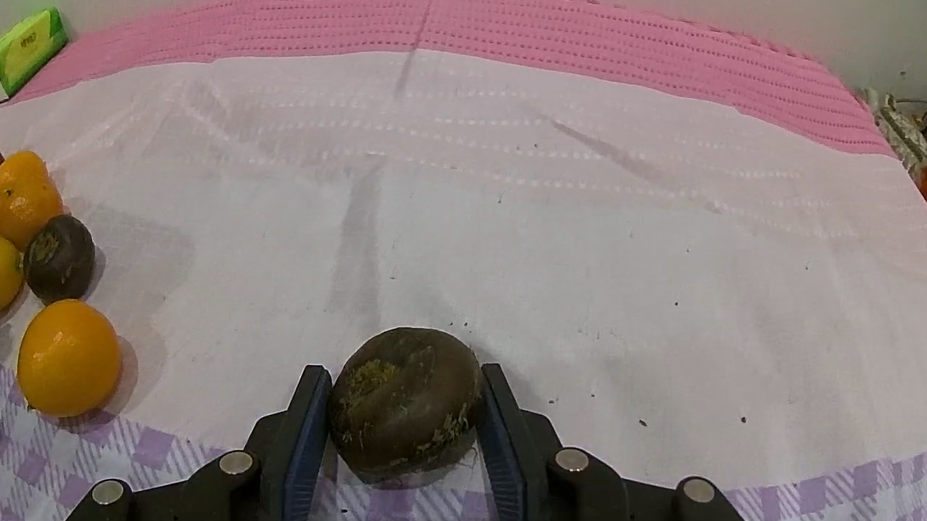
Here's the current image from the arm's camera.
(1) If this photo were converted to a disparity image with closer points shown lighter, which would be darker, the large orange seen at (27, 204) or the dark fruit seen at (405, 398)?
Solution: the large orange
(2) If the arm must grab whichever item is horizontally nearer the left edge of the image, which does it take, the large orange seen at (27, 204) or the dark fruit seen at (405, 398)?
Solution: the large orange
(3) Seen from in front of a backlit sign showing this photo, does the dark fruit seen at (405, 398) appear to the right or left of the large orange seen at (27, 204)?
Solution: right
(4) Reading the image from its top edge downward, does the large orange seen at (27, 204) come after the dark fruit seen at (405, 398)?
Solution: no
